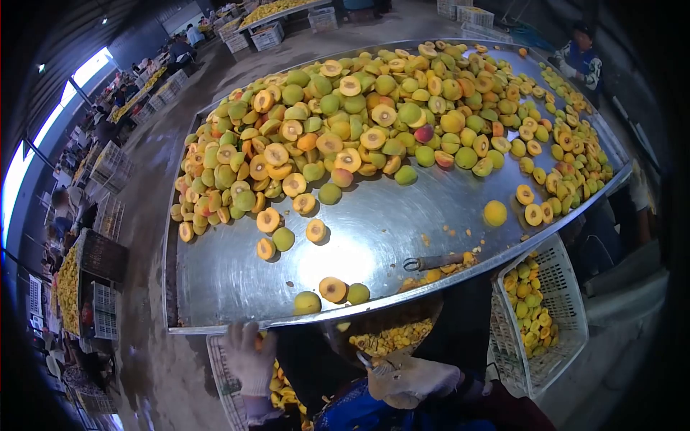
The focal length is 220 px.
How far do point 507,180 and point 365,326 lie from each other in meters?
0.682

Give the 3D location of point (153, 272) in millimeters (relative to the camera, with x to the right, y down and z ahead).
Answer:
(-1390, 440, 1177)

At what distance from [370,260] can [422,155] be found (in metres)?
0.318

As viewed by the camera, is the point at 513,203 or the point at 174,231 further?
the point at 174,231

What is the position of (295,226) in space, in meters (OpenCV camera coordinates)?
(-0.117, 0.036, 0.599)

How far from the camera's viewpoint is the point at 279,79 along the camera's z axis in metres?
0.681

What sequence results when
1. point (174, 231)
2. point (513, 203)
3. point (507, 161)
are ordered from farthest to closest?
1. point (174, 231)
2. point (507, 161)
3. point (513, 203)

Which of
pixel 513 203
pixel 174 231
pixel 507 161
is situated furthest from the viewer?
pixel 174 231

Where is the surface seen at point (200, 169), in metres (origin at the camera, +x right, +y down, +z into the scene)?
(-0.470, -0.150, 0.636)

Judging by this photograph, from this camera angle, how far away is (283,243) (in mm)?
564

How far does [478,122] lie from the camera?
554mm

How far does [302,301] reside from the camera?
484 mm

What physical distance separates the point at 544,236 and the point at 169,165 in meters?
2.734

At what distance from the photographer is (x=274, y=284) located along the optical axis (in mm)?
539

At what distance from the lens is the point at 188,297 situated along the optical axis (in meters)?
0.573

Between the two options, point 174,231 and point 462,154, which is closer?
point 462,154

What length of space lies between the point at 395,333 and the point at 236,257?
1.935 feet

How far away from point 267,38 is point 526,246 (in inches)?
132.00

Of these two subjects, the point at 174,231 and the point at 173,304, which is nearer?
the point at 173,304

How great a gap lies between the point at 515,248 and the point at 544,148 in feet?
1.556

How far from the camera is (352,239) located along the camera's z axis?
547 millimetres

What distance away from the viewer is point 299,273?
53.8 cm

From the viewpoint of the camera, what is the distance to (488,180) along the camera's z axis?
1.719 ft
